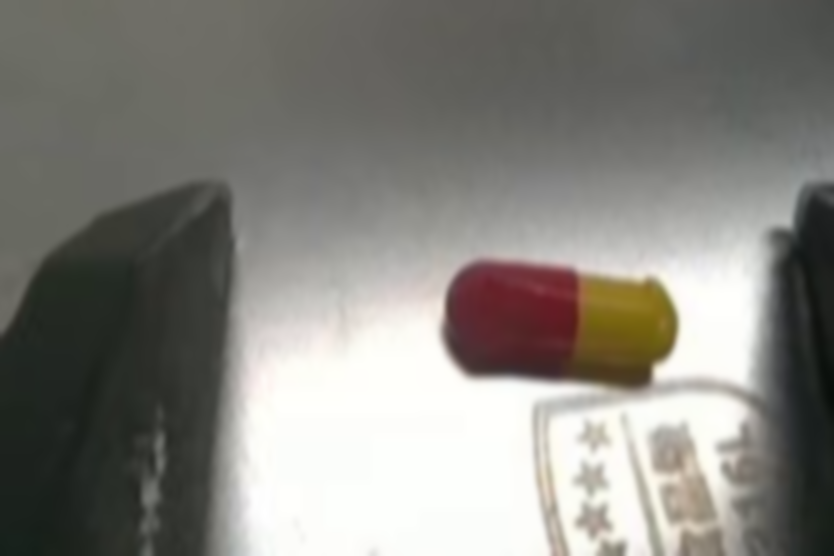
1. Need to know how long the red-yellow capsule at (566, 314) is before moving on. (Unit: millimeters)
about 19 mm
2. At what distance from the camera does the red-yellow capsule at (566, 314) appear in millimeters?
about 97 mm
